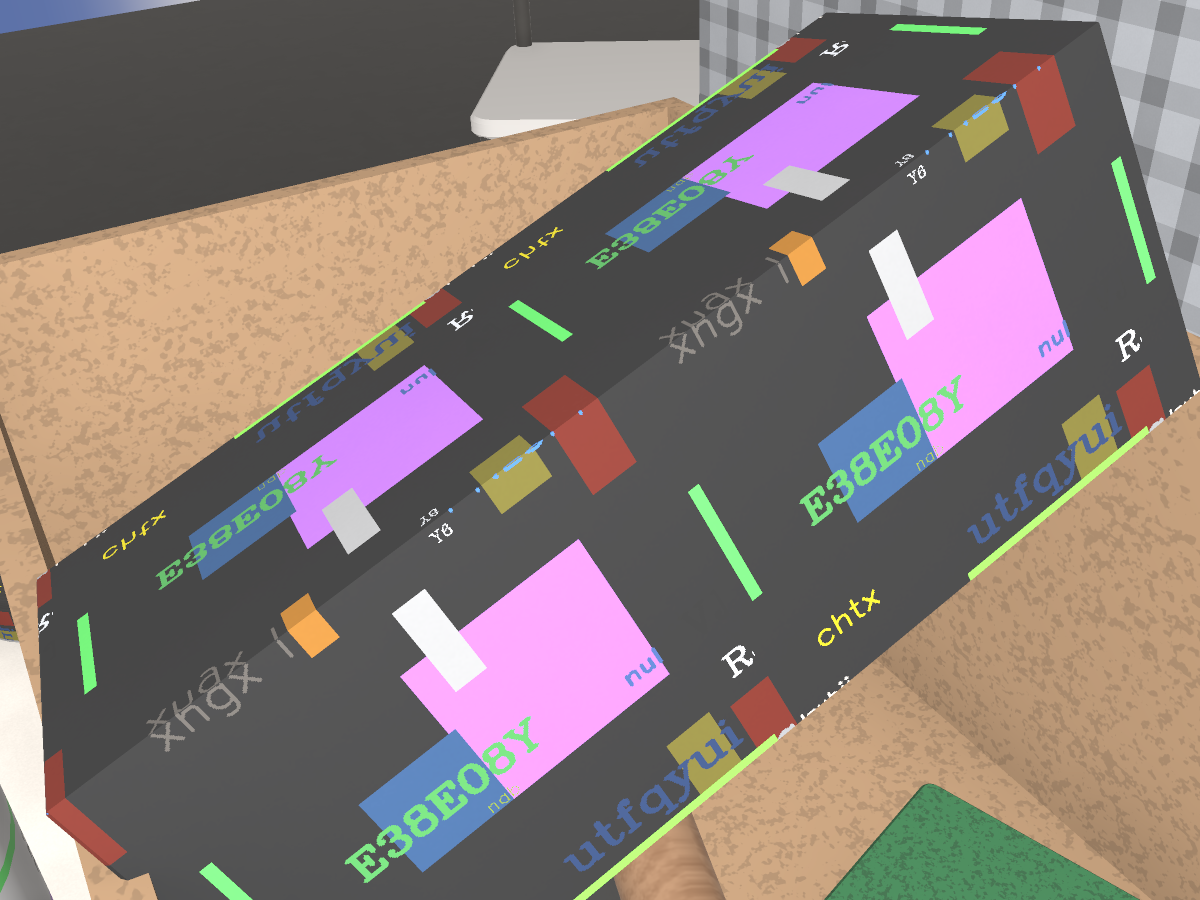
Can you tell if the box near (x=626, y=485) is more than 450 mm away from the camera? Answer in JSON.
Answer: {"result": false}
Estimate the distance between the camera and the spot at pixel (x=511, y=535). Use mm. Answer in JSON.
Answer: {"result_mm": 182}
Which one is closer to the lens, the spot at pixel (x=653, y=524) or the spot at pixel (x=991, y=887), in this image? Answer in JSON.
Answer: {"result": "spot at pixel (x=653, y=524)"}
